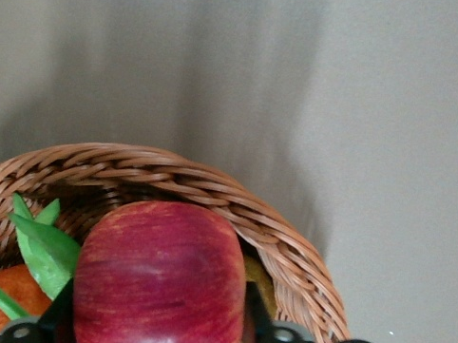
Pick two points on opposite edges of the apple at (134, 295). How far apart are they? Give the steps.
True size ≈ 6.3 cm
Endpoints: (73, 295), (244, 295)
Size in the image = 244 - 73 = 171 px
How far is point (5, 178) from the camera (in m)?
0.17
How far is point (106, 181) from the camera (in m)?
0.17
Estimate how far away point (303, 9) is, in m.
0.19
